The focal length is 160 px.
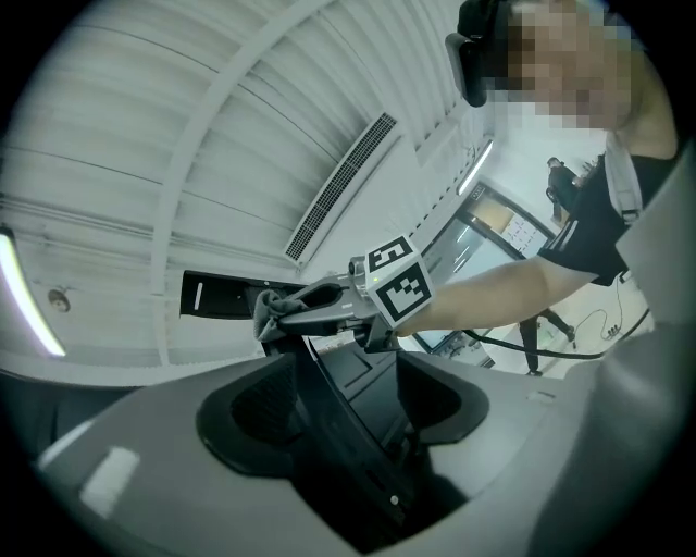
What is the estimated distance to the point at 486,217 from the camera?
2.744 metres

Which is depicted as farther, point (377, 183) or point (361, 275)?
point (377, 183)

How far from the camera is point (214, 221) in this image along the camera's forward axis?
3.241 ft

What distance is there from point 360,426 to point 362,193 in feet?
4.637

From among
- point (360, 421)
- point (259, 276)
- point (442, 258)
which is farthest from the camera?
point (442, 258)

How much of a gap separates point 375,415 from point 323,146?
1.559 m

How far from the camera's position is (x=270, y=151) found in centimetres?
90.9

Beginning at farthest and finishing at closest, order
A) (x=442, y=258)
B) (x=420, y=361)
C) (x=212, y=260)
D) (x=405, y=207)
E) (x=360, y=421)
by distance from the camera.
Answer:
(x=442, y=258) → (x=405, y=207) → (x=212, y=260) → (x=360, y=421) → (x=420, y=361)

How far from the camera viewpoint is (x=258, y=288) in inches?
9.69

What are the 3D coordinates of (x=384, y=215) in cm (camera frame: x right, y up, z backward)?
(39.5, 63.1, -169.0)

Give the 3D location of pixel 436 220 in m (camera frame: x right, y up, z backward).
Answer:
(1.869, 1.143, -3.125)

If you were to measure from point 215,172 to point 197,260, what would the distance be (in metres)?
0.722

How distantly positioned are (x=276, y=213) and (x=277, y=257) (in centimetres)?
48.8

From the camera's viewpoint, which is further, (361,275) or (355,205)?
(355,205)

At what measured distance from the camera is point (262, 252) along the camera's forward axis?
1455 mm

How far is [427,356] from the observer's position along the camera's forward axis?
0.245 feet

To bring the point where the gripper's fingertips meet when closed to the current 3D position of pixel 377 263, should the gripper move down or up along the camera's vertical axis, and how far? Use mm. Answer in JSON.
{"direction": "up", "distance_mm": 65}

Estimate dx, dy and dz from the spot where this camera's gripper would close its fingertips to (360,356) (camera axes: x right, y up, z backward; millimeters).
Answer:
(29, -185, -340)

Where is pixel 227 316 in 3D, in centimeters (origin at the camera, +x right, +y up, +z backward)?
(-23.2, -8.1, -27.4)

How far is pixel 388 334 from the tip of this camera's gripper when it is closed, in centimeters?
8.9

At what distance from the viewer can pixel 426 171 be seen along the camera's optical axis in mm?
2080

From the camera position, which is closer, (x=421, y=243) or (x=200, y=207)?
(x=200, y=207)

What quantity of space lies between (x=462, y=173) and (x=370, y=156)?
3040 millimetres

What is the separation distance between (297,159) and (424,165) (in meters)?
1.478

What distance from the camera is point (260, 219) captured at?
1.221 metres

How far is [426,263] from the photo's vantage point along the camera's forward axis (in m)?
3.529

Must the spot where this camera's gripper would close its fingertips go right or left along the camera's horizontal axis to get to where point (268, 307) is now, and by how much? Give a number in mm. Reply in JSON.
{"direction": "left", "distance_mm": 107}
